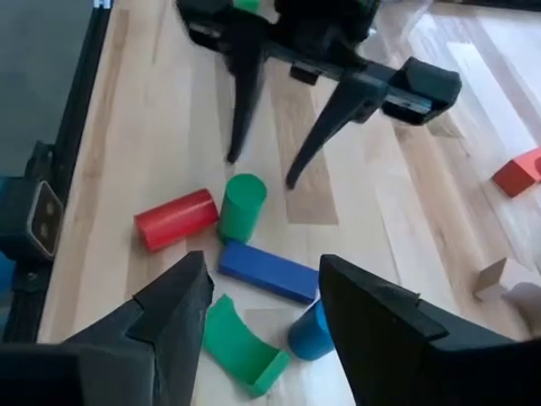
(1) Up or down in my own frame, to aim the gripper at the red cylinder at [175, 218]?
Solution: down
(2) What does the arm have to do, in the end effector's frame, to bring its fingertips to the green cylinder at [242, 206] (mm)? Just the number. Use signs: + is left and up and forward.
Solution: (3, -34, 138)
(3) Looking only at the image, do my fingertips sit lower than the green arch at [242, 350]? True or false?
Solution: false
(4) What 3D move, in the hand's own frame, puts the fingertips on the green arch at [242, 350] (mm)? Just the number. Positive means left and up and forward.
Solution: (3, -123, 102)
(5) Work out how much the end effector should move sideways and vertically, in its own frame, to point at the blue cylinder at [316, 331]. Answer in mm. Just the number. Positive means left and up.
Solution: (-40, -92)
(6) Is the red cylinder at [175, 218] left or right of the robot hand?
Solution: left
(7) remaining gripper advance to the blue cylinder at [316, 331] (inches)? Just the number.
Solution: 3.3
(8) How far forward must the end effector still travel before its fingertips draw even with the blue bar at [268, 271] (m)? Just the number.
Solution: 0.144
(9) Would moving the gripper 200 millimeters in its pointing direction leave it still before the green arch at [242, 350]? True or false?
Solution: false
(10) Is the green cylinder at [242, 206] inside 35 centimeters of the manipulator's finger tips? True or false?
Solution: true
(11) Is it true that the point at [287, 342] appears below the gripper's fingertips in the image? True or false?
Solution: true
